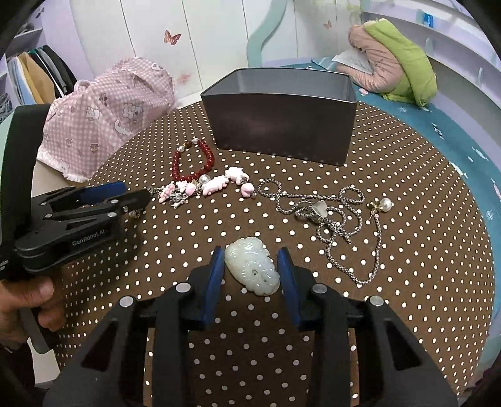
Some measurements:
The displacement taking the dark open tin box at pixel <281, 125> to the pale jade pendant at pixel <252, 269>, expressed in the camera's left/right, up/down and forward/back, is 27 millimetres left, 111 millimetres down and 45 millimetres back.
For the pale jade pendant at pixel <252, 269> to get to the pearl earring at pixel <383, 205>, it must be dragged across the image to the right.
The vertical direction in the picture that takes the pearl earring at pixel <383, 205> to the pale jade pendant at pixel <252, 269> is down.
